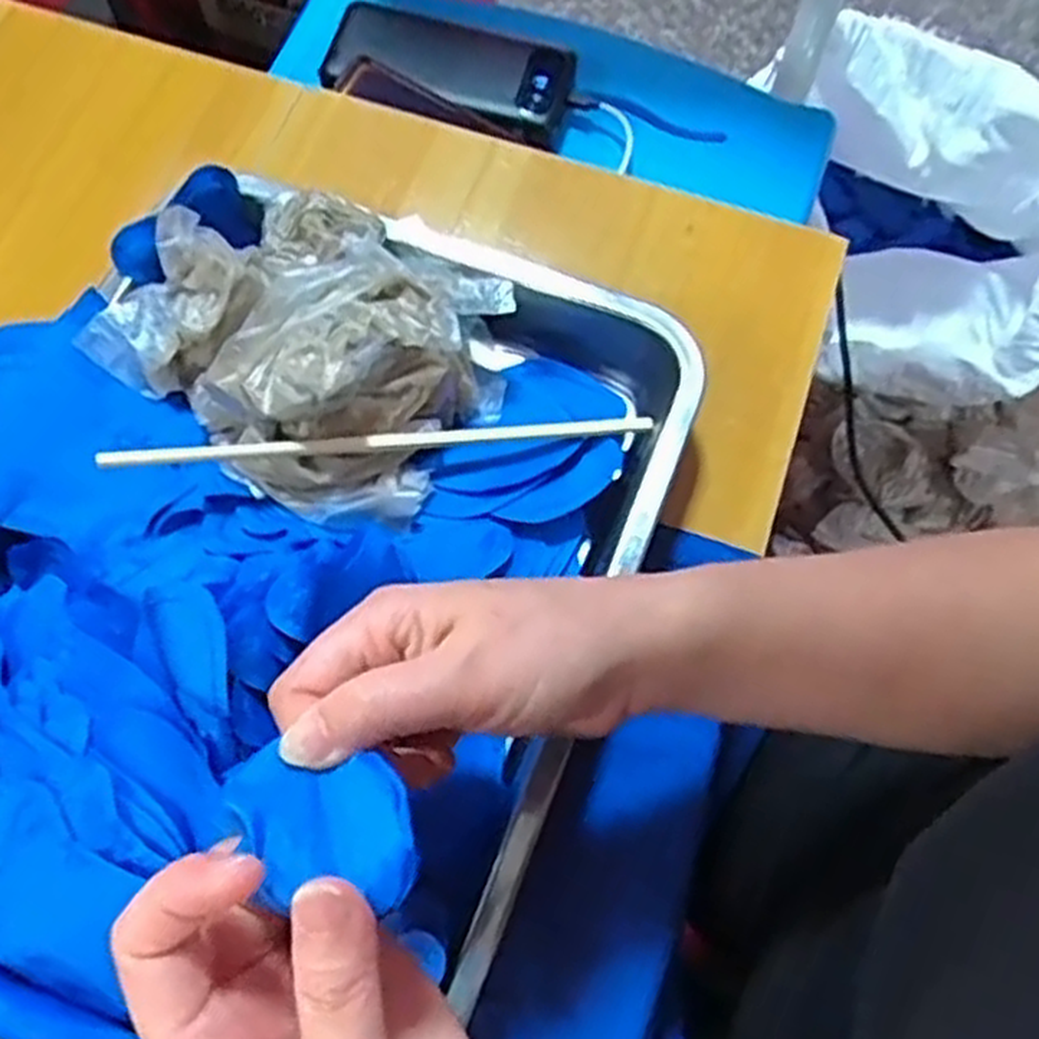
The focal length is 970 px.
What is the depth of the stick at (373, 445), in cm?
39.8
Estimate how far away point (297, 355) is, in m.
0.392
